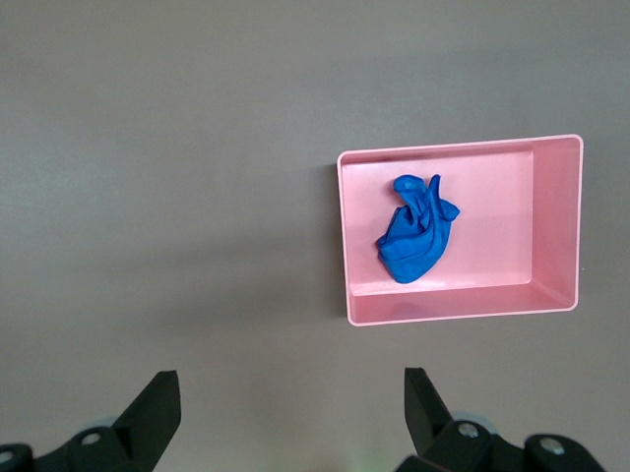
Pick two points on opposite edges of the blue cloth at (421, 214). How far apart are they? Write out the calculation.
True size ~ 17.0 cm
Opposite edges: (402, 282), (432, 177)
Apparent size = sqrt((432 - 402)**2 + (282 - 177)**2) = 109 px
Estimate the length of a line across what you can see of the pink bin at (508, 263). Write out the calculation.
True size ~ 32.8 cm
Opposite edges: (344, 239), (578, 222)
Apparent size = sqrt((578 - 344)**2 + (239 - 222)**2) = 235 px
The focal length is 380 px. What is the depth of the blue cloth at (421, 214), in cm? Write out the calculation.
Distance from the camera = focal length * true size / apparent size = 380 * 17.0 / 109 = 59.3 cm
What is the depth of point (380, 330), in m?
0.64
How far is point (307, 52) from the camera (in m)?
0.57
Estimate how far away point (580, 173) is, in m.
0.49
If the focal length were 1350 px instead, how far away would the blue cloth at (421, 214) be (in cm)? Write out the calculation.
Distance from the camera = focal length * true size / apparent size = 1350 * 17.0 / 109 = 210.6 cm
